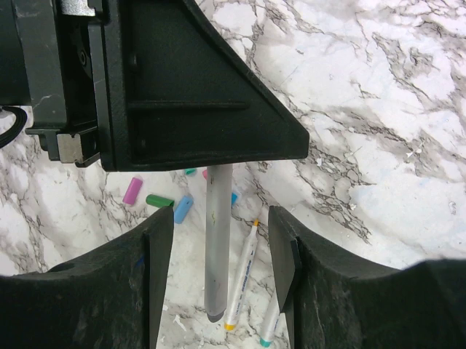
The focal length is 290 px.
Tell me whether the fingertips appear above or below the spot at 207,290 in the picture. above
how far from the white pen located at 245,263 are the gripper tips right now 6.1 inches
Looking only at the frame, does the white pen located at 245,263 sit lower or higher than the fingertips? lower
